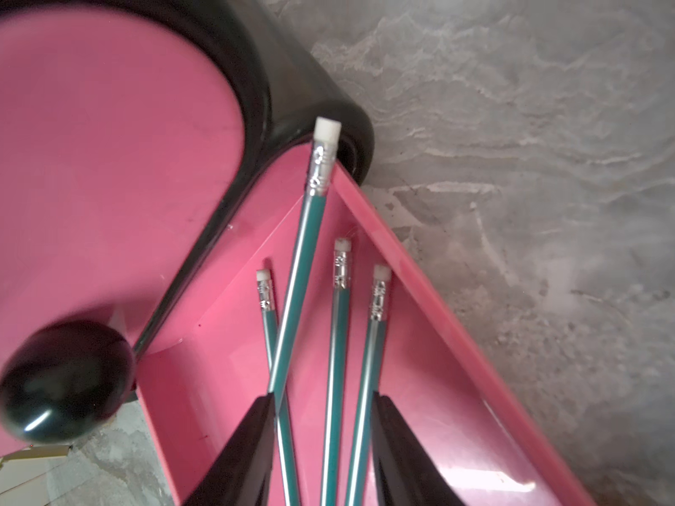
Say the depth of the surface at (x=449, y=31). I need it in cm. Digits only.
11.2
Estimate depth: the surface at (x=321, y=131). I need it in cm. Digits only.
8.0
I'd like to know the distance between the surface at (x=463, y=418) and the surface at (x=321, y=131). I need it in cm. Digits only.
9.8
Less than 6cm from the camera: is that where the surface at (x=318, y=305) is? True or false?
False.
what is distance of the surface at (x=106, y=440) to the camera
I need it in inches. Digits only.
12.5
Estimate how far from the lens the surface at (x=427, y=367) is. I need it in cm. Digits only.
10.3
